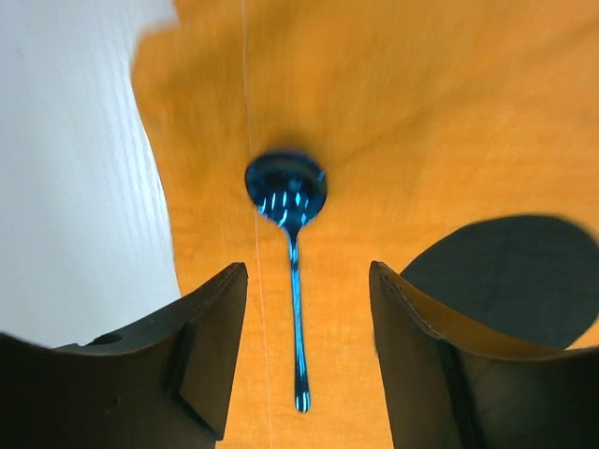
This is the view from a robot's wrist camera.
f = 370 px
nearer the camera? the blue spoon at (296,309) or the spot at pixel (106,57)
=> The spot at pixel (106,57) is closer.
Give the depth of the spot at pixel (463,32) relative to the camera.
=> Its depth is about 15.2 centimeters.
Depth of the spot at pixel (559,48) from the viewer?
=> Maybe 15.5 centimeters.
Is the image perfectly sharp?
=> No, it's somewhat blurry.
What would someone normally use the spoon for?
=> It is normally used for eating, stirring or scooping food.
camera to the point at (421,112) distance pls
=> Around 16.8 centimeters.
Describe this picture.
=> A shiny dark blue spoon lies on an orange cloth-like surface between two black gripper fingers, with a dark rounded shape to the right and a pale surface to the left.
